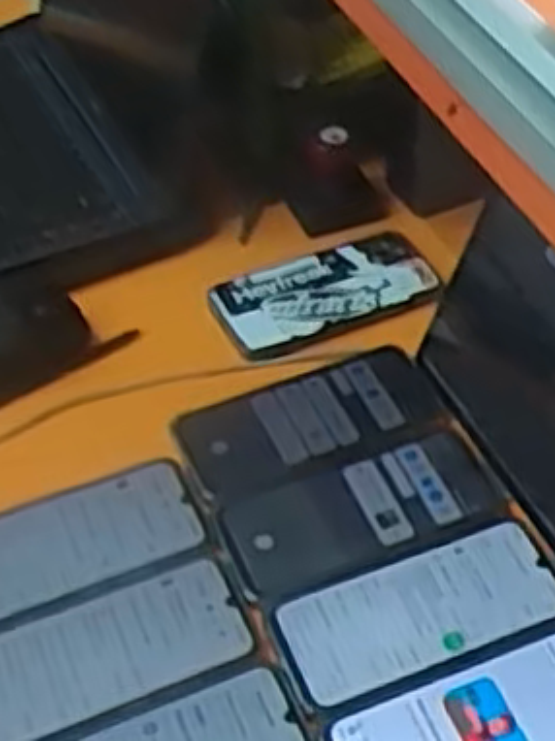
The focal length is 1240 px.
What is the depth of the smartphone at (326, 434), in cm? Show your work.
Edge pixels: (189, 463), (430, 378)
Actual size across the view: about 17.1 cm
Apparent size = sqrt((430 - 189)^2 + (463 - 378)^2) = 256 px
Depth = focal length * actual size / apparent size = 1240 * 17.1 / 256 = 82.8 cm
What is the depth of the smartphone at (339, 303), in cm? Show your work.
Edge pixels: (223, 328), (427, 260)
Actual size across the view: about 16.0 cm
Apparent size = sqrt((427 - 223)^2 + (328 - 260)^2) = 215 px
Depth = focal length * actual size / apparent size = 1240 * 16.0 / 215 = 92.3 cm
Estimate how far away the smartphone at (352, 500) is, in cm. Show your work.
Edge pixels: (235, 560), (484, 470)
Actual size across the view: about 16.5 cm
Apparent size = sqrt((484 - 235)^2 + (560 - 470)^2) = 265 px
Depth = focal length * actual size / apparent size = 1240 * 16.5 / 265 = 77.2 cm
